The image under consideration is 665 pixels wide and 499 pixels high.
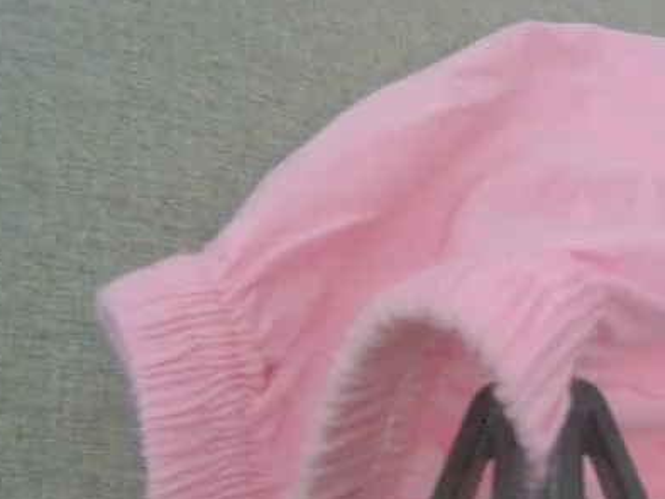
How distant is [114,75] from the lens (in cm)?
22.9

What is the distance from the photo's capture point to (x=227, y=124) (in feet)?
0.759

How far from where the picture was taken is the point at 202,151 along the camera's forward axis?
223 millimetres

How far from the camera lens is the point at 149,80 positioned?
23.2cm

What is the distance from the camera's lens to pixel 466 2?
31.2cm

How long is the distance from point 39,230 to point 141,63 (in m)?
0.058

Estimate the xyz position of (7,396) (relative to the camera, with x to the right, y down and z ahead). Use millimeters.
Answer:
(-59, 28, 177)

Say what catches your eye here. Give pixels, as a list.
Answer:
- waistband (538,416)

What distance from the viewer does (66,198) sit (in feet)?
0.667

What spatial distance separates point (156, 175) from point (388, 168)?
5.3 cm

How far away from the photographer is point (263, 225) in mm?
188

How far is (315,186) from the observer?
7.77 inches

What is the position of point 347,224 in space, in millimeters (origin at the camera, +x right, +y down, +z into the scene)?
(4, -6, 196)
